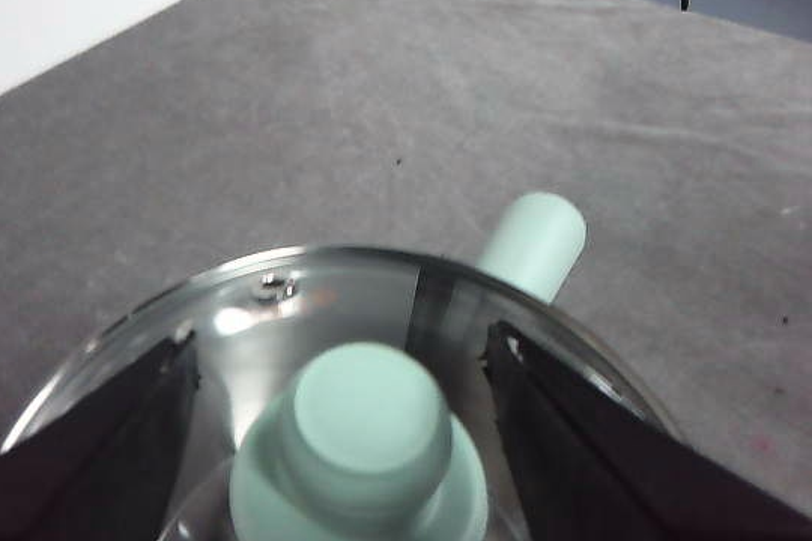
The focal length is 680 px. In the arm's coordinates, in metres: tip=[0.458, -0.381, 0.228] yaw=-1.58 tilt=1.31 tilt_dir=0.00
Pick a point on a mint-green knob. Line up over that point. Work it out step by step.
Mint-green knob: pixel (358, 456)
Going straight down, the gripper lands at: (348, 369)
Offset right in the image ≈ 0.002 m
Offset up in the image ≈ -0.016 m
Image right, in the arm's axes = (cos(yaw), sin(yaw)) = (cos(-1.58), sin(-1.58)) = (-0.009, -1.000)
Image up, in the arm's axes = (-sin(yaw), cos(yaw)) = (1.000, -0.009)
Move = offset right × image right + offset up × image up = 0.002 × (-0.009, -1.000) + (-0.016) × (1.000, -0.009) = (-0.016, -0.002) m
Target = tip + move = (0.458, -0.381) + (-0.016, -0.002) = (0.442, -0.383) m
Length of the move = √((-0.016)² + (-0.002)²) = 0.016 m
Already lined up (within 0.02 m)? 0.016 < 0.02, so yes
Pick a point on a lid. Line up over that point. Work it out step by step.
Lid: pixel (268, 310)
Going straight down, the gripper lands at: (348, 369)
Offset right in the image ≈ -0.024 m
Offset up in the image ≈ 0.057 m
Image right, in the arm's axes = (cos(yaw), sin(yaw)) = (cos(-1.58), sin(-1.58)) = (-0.009, -1.000)
Image up, in the arm's axes = (-sin(yaw), cos(yaw)) = (1.000, -0.009)
Move = offset right × image right + offset up × image up = -0.024 × (-0.009, -1.000) + 0.057 × (1.000, -0.009) = (0.057, 0.023) m
Target = tip + move = (0.458, -0.381) + (0.057, 0.023) = (0.515, -0.358) m
Length of the move = √(0.057² + 0.023²) = 0.061 m
Already lined up (within 0.02 m)? 0.061 ≥ 0.02, so no
